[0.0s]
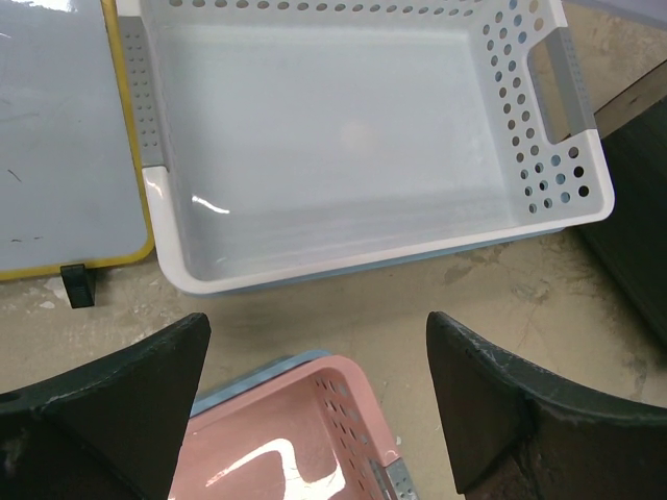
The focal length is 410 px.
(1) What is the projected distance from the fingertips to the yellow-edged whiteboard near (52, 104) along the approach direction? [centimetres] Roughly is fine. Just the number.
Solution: 19
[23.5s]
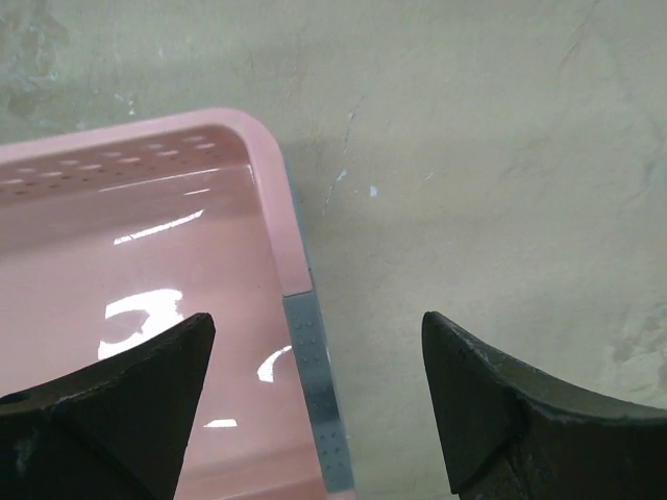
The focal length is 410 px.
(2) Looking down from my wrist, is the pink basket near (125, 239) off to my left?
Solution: Yes
